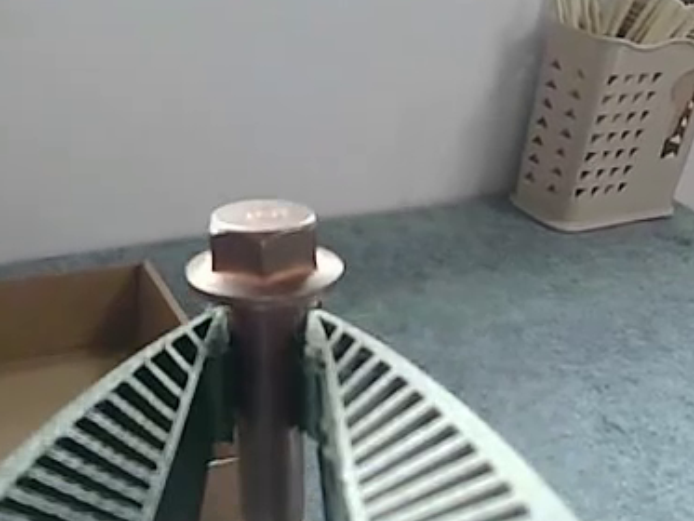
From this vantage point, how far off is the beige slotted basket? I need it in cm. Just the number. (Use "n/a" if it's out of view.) 64.6
